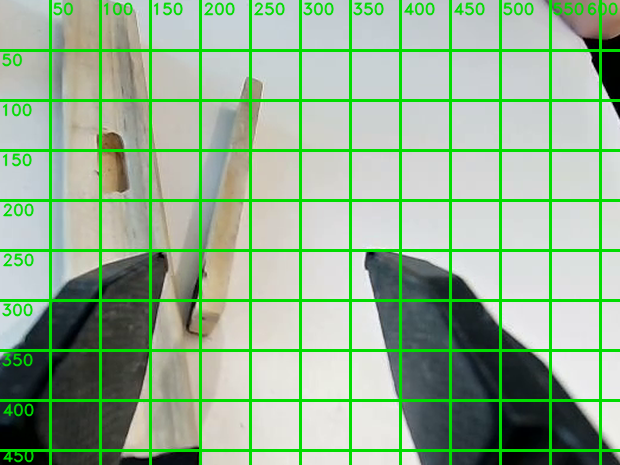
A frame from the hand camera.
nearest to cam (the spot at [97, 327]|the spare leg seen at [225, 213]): The spot at [97, 327].
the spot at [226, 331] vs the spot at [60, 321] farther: The spot at [226, 331].
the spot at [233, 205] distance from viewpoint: 15.8 centimeters.
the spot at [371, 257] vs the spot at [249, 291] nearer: The spot at [371, 257].
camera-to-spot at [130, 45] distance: 17.5 centimeters.
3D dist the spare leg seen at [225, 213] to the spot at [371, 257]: 7.9 centimeters.
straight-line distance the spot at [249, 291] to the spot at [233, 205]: 3.9 centimeters.
